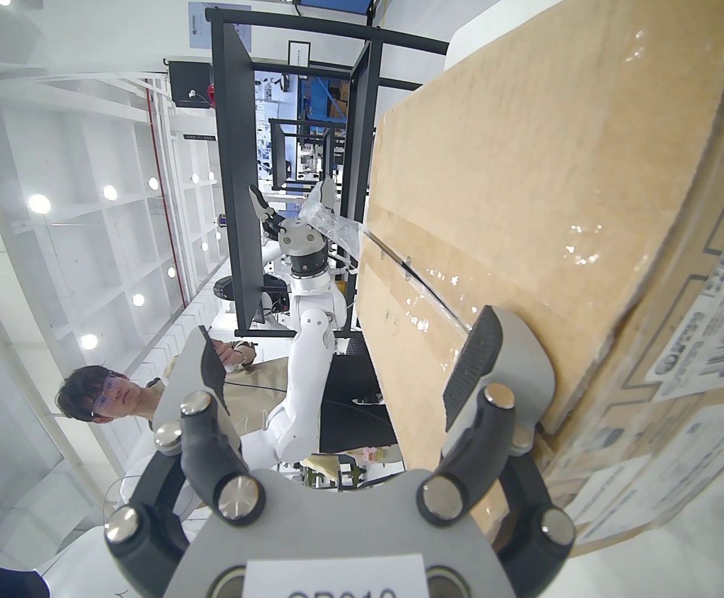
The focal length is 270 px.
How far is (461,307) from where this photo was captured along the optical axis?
0.129 metres

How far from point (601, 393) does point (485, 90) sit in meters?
0.118

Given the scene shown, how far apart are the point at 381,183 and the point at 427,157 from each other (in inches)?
4.01

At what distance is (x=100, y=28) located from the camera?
2113mm

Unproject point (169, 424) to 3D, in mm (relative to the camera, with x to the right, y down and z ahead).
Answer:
(-50, 35, 75)

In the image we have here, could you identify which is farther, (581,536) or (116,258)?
(116,258)

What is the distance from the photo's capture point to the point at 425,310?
0.544 feet

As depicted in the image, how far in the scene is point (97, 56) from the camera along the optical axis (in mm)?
2222

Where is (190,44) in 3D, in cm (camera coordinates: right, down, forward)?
(-147.6, -233.8, 229.0)

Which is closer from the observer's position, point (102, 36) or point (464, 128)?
point (464, 128)

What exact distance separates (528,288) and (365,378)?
0.920 m

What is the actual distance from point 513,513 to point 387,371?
16.5 centimetres

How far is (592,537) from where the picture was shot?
12.7 cm

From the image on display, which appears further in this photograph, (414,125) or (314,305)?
(314,305)

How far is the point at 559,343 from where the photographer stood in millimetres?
76

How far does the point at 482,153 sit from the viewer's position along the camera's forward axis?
0.111m

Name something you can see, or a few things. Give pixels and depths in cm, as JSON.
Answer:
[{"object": "box", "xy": [537, 170], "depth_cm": 8.4}]

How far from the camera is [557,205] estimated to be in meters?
0.077
